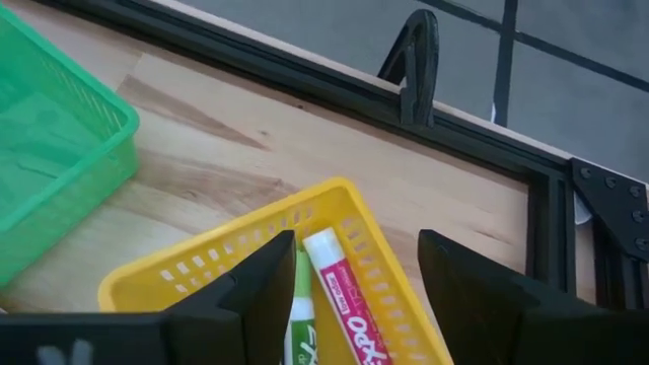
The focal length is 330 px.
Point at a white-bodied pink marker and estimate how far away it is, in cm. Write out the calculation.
Position in the image: (322, 247)
Edges: (333, 307), (361, 295)
Span in the image = √((361 − 333)² + (307 − 295)²) = 30 px
Physical span ≈ 1.6 cm
Distance from the camera = focal length × physical span / span in the image = 330 × 1.6 / 30 = 17.6 cm
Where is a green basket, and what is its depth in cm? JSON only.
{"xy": [68, 122], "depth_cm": 19.7}
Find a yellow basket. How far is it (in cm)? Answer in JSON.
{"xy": [158, 279], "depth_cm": 14.1}
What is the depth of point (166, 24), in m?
0.222
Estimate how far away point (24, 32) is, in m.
0.155
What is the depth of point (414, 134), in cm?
23.9
